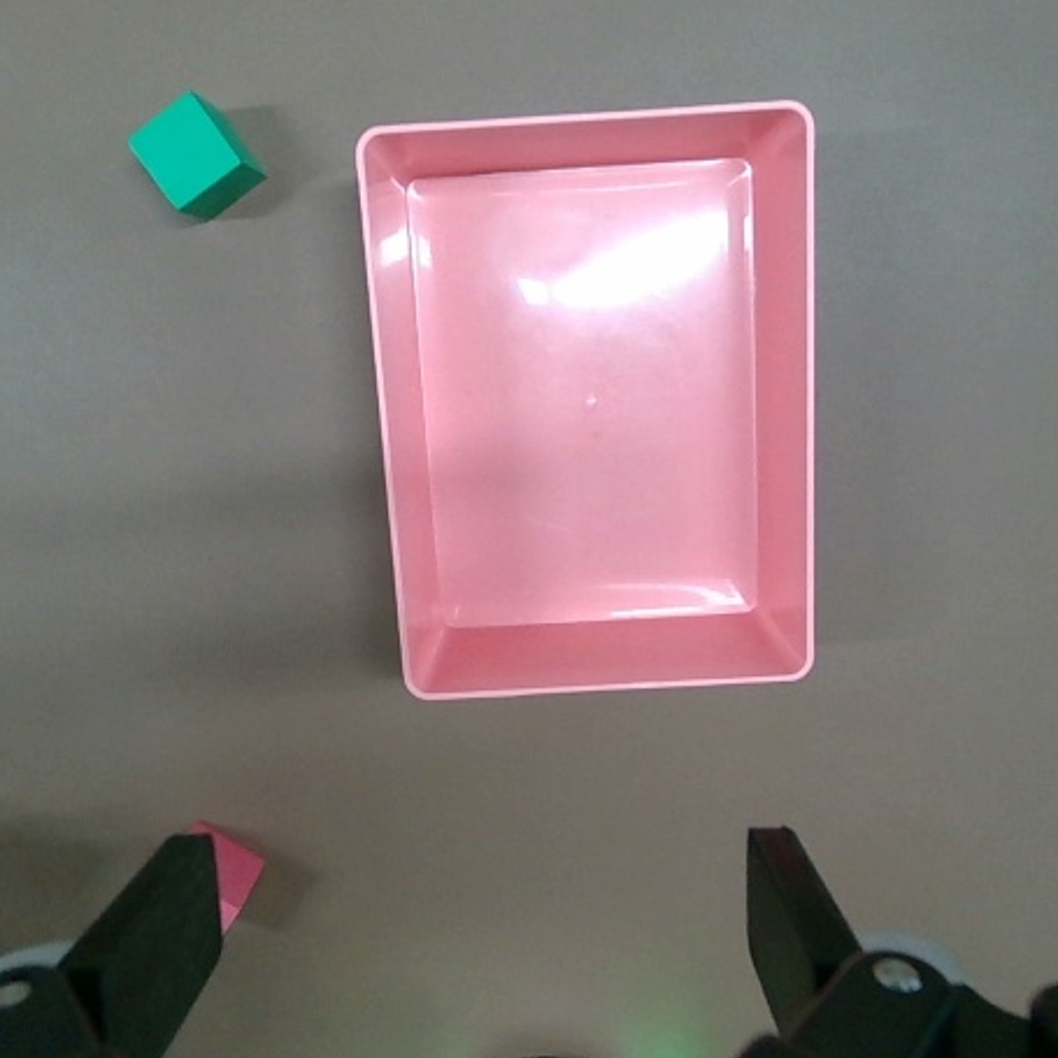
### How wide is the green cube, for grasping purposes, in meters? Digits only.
0.056

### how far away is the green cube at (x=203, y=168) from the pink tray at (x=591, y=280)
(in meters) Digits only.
0.243

